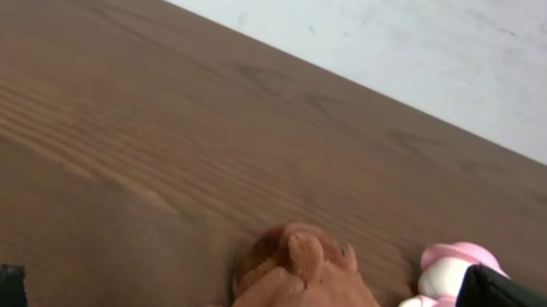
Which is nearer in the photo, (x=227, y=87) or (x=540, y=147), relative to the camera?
(x=227, y=87)

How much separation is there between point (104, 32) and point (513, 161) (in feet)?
1.788

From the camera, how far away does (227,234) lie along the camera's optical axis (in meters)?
0.319

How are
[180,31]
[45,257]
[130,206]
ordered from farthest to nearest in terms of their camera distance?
[180,31]
[130,206]
[45,257]

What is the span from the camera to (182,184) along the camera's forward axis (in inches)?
13.28

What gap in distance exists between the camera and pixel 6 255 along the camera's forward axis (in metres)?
0.239

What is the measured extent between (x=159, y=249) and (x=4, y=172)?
11.3 cm

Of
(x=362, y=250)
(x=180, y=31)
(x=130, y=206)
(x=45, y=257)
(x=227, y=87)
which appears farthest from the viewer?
(x=180, y=31)

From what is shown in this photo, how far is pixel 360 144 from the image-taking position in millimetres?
495

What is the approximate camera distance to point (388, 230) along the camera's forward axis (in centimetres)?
39.9

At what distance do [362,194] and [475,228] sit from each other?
0.126 m

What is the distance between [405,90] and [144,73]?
357 millimetres

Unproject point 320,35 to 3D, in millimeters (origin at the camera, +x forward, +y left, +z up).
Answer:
(586, -60, 154)

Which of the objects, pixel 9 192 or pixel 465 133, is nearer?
pixel 9 192

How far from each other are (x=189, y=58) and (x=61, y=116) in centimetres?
18.2

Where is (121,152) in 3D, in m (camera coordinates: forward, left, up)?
(0.336, 0.117, 0.000)

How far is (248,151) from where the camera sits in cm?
40.4

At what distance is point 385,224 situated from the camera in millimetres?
405

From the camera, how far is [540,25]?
0.553m

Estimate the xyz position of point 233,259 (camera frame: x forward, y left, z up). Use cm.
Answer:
(30.4, 2.8, -7.1)

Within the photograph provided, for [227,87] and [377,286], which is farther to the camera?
[227,87]

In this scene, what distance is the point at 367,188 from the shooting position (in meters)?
0.434

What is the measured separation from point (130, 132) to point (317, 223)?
0.552 ft
